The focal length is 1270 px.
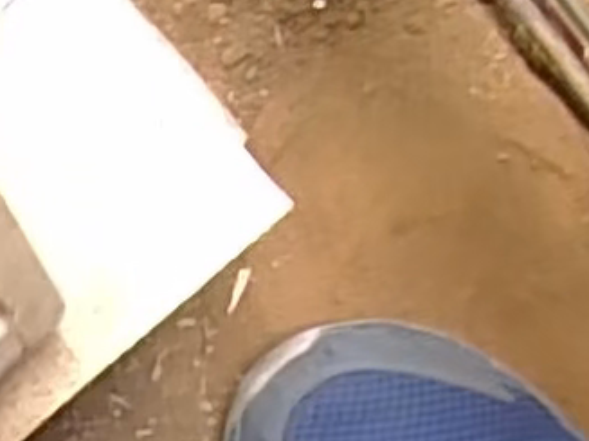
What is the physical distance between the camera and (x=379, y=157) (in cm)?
45.1

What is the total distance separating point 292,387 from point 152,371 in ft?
0.184

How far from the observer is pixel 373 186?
0.450 m

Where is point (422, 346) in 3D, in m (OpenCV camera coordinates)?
(0.041, 0.041, 0.418)

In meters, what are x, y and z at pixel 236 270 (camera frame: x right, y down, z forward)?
(-0.020, 0.017, 0.425)

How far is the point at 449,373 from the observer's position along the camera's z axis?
16.17 inches

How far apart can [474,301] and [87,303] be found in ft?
0.573

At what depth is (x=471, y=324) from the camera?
17.96 inches

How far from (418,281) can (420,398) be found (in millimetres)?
60

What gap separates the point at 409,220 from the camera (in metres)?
0.455

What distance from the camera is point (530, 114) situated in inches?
18.66

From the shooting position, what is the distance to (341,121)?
0.446 meters

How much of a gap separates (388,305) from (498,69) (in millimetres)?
98

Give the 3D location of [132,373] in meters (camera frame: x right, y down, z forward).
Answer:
(-0.054, 0.051, 0.420)

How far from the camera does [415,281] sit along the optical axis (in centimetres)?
45.1

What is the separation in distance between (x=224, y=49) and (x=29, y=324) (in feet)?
0.543

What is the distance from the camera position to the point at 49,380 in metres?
0.329
